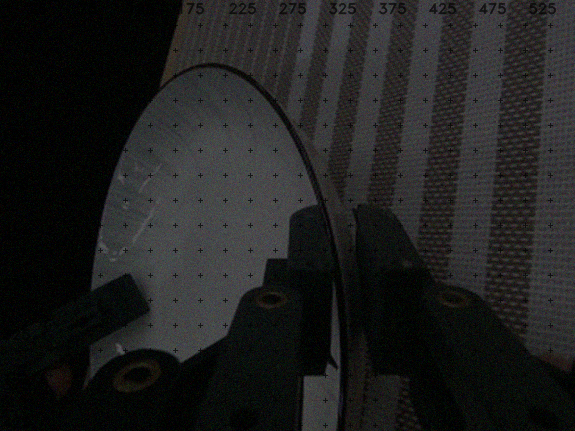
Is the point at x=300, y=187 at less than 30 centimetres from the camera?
yes
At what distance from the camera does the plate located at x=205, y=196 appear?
18.8 centimetres
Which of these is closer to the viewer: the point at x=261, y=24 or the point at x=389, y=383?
the point at x=389, y=383
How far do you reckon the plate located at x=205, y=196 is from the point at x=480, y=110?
12.3 centimetres
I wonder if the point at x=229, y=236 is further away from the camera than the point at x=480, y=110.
yes
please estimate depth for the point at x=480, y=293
10.8 centimetres
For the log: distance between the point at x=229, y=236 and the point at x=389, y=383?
9.2 centimetres
